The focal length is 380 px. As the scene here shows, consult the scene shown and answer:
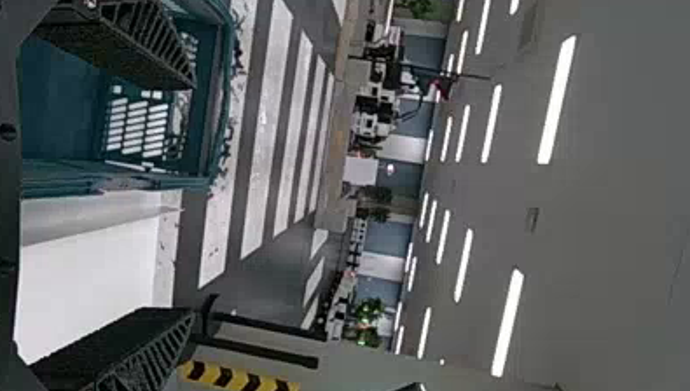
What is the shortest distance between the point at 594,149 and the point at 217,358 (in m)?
3.25

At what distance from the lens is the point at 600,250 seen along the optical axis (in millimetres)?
2714

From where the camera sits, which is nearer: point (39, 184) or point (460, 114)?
point (39, 184)

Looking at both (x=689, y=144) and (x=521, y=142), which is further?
(x=521, y=142)

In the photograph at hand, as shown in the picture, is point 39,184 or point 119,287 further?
point 119,287

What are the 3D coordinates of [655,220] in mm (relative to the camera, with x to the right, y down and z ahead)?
(1820, 149, 2234)

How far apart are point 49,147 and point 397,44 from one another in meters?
9.57

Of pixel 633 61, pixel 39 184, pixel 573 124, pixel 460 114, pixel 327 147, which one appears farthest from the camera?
pixel 460 114

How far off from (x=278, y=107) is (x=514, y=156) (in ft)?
10.37

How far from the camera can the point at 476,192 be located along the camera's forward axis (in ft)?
21.59

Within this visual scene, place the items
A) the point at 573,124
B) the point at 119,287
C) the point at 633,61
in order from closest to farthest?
the point at 119,287 → the point at 633,61 → the point at 573,124

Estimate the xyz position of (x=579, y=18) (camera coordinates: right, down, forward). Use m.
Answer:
(2.315, -1.758, 3.779)

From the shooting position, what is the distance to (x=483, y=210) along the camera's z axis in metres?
5.98

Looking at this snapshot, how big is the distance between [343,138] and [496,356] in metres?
4.72

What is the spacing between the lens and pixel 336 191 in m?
7.29

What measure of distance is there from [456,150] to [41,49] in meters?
9.18

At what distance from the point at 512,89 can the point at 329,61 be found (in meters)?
2.70

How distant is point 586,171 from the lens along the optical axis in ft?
10.20

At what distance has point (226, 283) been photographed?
301.6cm

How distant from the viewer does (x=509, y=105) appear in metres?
5.60

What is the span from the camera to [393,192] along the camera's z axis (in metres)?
15.18

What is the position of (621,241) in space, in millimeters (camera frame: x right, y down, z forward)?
(1814, 305, 2504)

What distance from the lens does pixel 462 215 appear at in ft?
24.12
